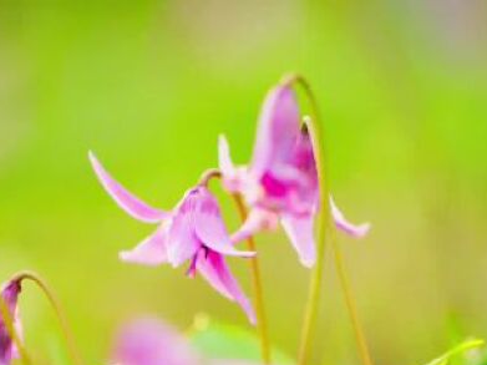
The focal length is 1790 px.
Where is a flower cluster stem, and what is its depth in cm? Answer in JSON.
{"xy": [319, 267], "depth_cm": 44.1}
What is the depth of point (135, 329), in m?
0.41
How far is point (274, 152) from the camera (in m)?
0.47
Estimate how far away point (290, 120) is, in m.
0.47
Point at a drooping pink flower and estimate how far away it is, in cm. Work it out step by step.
Position in the image: (282, 177)
Endpoints: (265, 97), (304, 264)
Size in pixels = √((304 − 265)² + (264 − 97)²) = 171 px
Physical size ≈ 4.5 cm
Depth = focal length × physical size / size in pixels = 1790 × 4.5 / 171 = 47.1 cm
